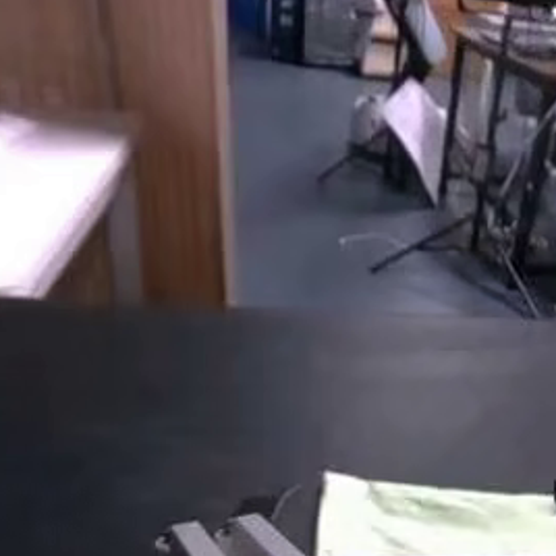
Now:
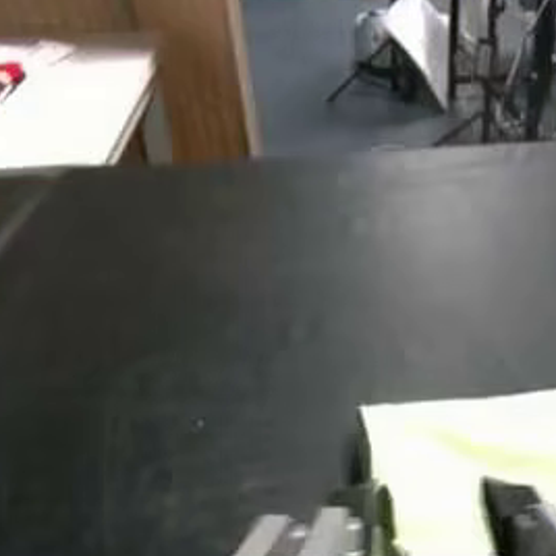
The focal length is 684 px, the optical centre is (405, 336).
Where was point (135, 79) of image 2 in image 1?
[95, 178]
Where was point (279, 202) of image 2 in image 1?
[235, 384]
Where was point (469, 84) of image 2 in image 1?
[462, 180]
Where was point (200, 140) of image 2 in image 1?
[170, 233]
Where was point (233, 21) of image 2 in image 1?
[220, 111]
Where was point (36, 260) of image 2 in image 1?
out of view
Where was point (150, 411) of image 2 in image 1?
out of view
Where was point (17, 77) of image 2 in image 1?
out of view
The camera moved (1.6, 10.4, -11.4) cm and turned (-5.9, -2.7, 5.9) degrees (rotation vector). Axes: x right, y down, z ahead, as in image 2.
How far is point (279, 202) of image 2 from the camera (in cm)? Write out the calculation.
In image 1: (235, 384)
Lens distortion: small
Without the rotation = (235, 384) rotated by (5.9, 2.7, -5.9) degrees = (271, 329)
Disparity in y = 329 - 202 = 127 px
Pixels from centre = 329 - 336 = -7 px
Depth = (focal length * move down - pixels from centre * move ahead) / disparity = (684 * 10.4 - (-7) * (-11.4)) / 127 = (7113.6 - 79.8) / 127 = 7033.8 / 127 = 55.4 cm
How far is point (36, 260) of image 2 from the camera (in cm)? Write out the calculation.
In image 1: out of view, so can't triangulate
Estimated depth ≈ 48.2 cm
